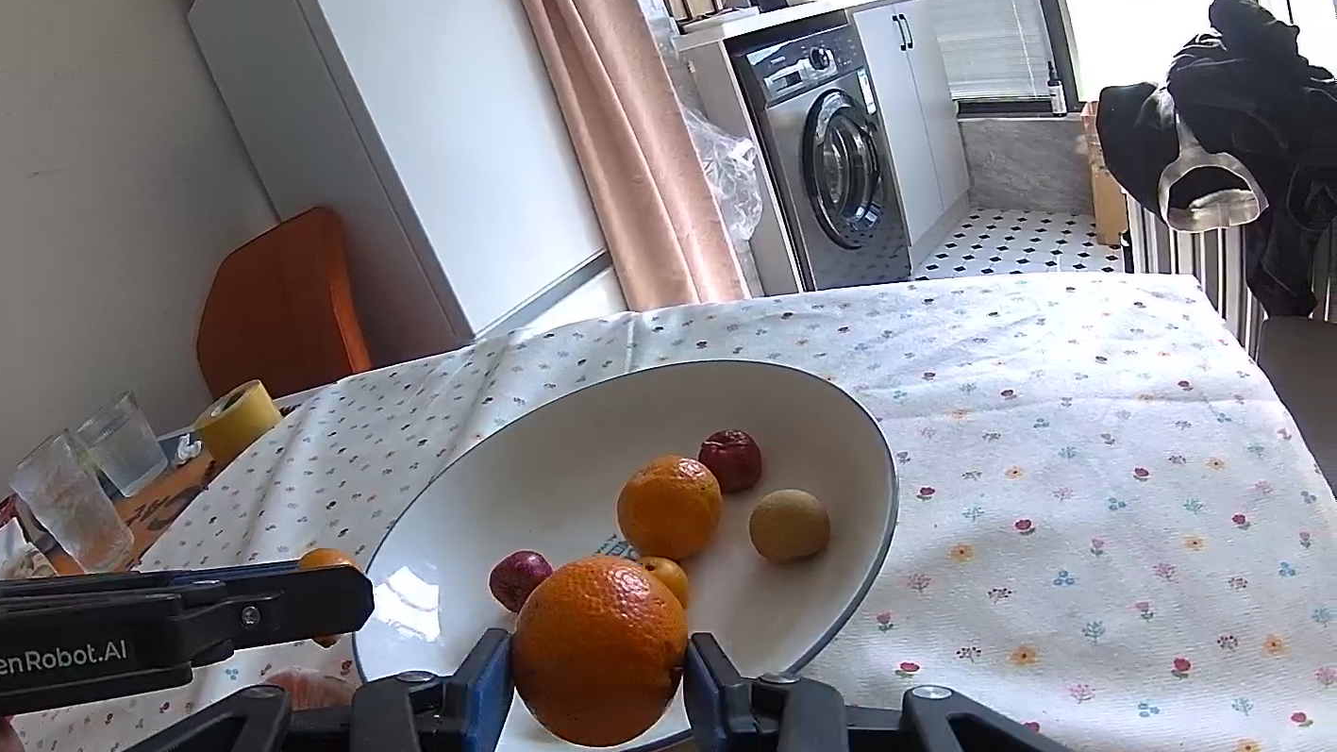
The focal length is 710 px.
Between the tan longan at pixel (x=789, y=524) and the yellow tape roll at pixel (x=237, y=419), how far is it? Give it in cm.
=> Straight line: 52.2 centimeters.
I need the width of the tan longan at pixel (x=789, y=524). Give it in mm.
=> About 29 millimeters across.
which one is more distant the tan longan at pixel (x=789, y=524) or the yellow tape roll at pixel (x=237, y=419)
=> The more distant is the yellow tape roll.
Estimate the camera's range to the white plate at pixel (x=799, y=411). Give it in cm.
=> I'd say 27.5 centimeters.
